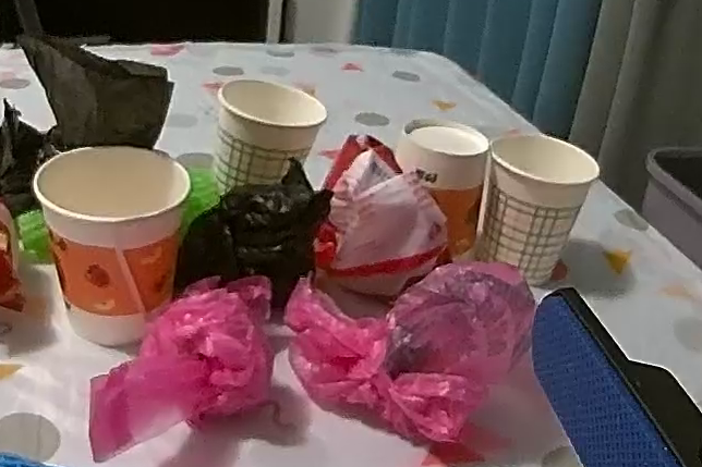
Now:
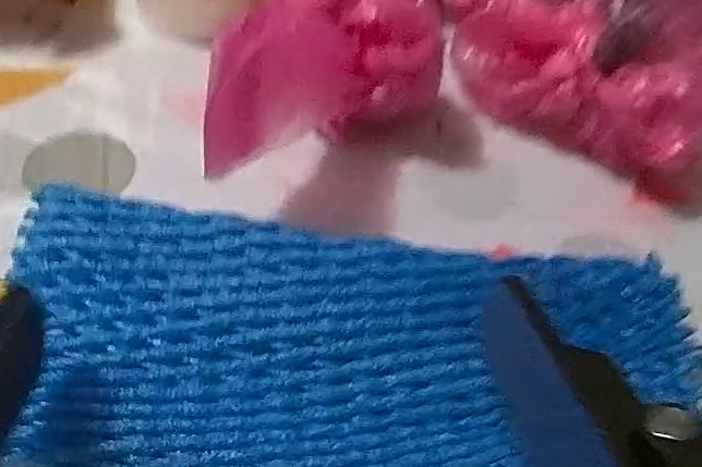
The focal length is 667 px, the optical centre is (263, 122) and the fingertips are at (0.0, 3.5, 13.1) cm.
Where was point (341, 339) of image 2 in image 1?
out of view
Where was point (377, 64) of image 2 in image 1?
[218, 381]
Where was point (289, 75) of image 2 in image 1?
[150, 397]
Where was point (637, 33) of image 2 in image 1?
[411, 352]
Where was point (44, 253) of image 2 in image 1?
out of view
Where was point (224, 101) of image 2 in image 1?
[105, 413]
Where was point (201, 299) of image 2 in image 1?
out of view
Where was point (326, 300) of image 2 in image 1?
out of view
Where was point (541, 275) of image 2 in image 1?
out of view
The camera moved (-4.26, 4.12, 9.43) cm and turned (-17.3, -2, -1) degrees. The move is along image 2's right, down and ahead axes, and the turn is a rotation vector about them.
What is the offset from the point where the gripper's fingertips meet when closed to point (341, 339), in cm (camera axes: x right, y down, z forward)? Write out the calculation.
Same point in image 1: out of view, so can't triangulate
Depth ~ 13.5 cm
Right of the camera ~ 1.6 cm
Down from the camera ~ 4.6 cm
Offset = (right, down, depth) - fingertips = (1.6, 4.6, 13.5) - (0.0, 3.5, 13.1) = (1.6, 1.1, 0.4) cm
Would closing now pinch that exact spot? maybe
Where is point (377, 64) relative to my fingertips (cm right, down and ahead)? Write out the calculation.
Same point in image 1: (218, 381)
Lens distortion: significant, but it mostly cancels in the depth
Corrected for the turn = (218, 381) rotated by (17.3, 2, 1) degrees = (241, 167)
Parallax in x = 241 - 377 = -136 px
Pixels from centre = 241 - 263 = -22 px
Depth = (focal length * move right - pixels from centre * move ahead) / parallax = (667 * (-4.26) - (-22) * 9.43) / (-136) = (-2841.42 - (-207.46)) / (-136) = -2633.96 / (-136) = 19.4 cm
Right of the camera = (x - centre x) * depth / focal length = (377 - 263) * 19.4 / 667 = 3.3 cm
Down from the camera = (y - centre y) * depth / focal length = (64 - 122) * 19.4 / 667 = -1.7 cm
Offset = (right, down, depth) - fingertips = (3.3, -1.7, 19.4) - (0.0, 3.5, 13.1) = (3.3, -5.2, 6.3) cm
Would closing now pinch that exact spot? no
